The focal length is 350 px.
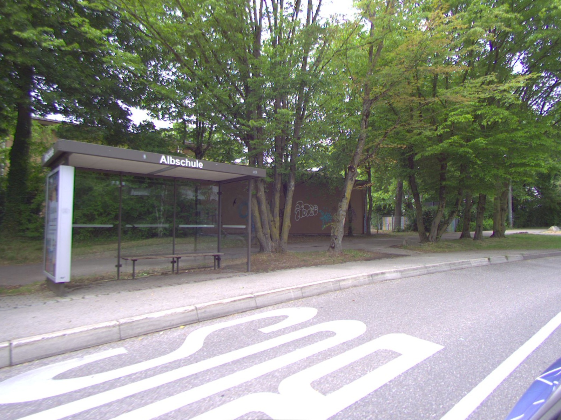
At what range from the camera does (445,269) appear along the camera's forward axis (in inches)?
343

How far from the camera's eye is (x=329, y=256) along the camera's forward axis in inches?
416

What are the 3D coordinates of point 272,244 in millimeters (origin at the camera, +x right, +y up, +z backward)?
(-249, -1005, -10691)

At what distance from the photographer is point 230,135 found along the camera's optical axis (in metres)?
10.6

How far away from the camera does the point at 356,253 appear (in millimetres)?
11282

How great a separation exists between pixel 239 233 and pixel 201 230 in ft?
10.0

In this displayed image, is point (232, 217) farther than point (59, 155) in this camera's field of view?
Yes

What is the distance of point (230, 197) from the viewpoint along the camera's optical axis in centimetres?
1893

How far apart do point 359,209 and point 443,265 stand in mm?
16621

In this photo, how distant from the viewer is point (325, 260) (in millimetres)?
9854

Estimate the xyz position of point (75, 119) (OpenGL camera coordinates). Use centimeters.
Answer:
(-607, 259, -1007)

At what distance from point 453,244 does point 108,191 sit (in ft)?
47.2

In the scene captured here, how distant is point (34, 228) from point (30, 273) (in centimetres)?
485

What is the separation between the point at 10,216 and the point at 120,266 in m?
6.05

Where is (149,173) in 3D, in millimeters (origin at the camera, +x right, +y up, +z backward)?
(-3049, 816, -8000)

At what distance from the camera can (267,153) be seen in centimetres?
1040

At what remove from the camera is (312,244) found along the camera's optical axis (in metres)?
15.2

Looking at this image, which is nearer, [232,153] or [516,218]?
[232,153]

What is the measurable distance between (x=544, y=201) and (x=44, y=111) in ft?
152

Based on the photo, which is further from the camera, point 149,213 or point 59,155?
point 149,213

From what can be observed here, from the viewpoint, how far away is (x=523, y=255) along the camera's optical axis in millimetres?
11081

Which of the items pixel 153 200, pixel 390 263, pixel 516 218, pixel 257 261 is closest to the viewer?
pixel 390 263

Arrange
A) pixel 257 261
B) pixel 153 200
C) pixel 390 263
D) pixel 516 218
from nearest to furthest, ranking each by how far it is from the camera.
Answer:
pixel 390 263 → pixel 257 261 → pixel 153 200 → pixel 516 218
